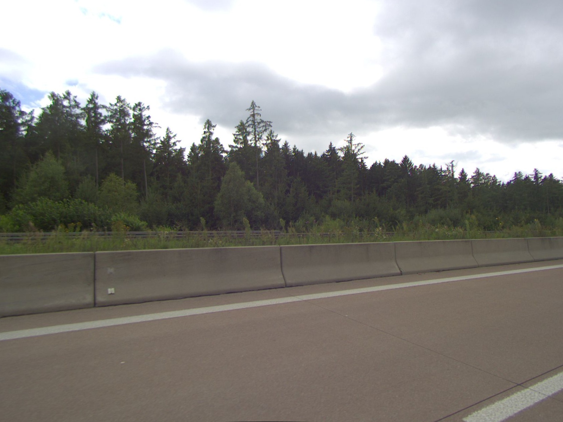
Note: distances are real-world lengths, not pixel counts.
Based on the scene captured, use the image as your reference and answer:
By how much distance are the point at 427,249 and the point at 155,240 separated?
740 cm

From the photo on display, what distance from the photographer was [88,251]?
17.8ft

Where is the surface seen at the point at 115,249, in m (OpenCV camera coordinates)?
(-2.84, 0.64, 5.85)

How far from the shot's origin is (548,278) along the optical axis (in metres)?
8.68

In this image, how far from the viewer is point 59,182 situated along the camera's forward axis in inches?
1312

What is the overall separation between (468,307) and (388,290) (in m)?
1.37

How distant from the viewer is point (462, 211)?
72566 mm

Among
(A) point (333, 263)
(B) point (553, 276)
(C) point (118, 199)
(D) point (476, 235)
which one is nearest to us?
(A) point (333, 263)

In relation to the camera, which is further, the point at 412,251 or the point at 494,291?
the point at 412,251

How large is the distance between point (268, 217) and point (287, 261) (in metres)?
37.1

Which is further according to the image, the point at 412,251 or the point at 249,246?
the point at 412,251

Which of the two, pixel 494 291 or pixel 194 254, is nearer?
pixel 194 254

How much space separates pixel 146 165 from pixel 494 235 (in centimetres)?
7196

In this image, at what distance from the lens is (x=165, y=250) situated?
237 inches

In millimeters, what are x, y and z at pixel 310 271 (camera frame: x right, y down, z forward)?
(629, 1263, 7567)

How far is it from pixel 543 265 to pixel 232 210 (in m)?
33.9

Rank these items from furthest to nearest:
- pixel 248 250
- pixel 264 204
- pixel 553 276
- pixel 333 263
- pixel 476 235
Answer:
1. pixel 264 204
2. pixel 476 235
3. pixel 553 276
4. pixel 333 263
5. pixel 248 250

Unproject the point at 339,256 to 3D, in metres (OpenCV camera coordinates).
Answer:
(1.36, 1.02, 8.18)

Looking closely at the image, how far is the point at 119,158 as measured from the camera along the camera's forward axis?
7010cm

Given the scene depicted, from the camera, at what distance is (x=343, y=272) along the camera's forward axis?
802cm

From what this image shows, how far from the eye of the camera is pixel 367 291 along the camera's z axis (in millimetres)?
6809

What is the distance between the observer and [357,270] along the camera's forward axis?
828 cm

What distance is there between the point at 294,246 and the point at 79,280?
408 centimetres
